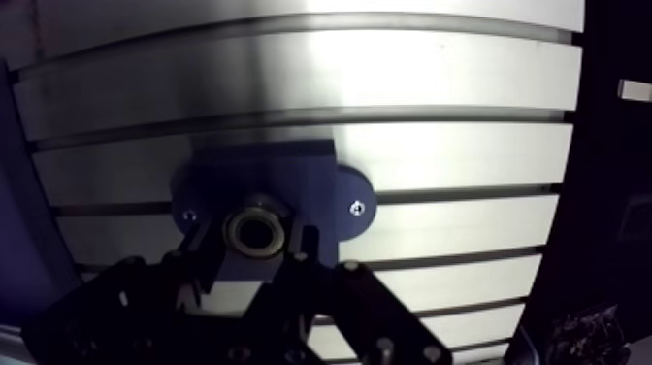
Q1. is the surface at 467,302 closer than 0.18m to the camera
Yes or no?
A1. No.

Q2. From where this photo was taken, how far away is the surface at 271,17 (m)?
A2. Roughly 0.174m from the viewpoint.

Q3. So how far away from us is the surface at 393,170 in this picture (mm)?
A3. About 207mm from the camera.

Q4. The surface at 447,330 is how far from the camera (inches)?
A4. Approximately 10.6in.

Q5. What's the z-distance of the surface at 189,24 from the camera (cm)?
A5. Roughly 16.8cm.

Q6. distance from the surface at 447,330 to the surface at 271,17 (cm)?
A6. Around 25.4cm, point to point.

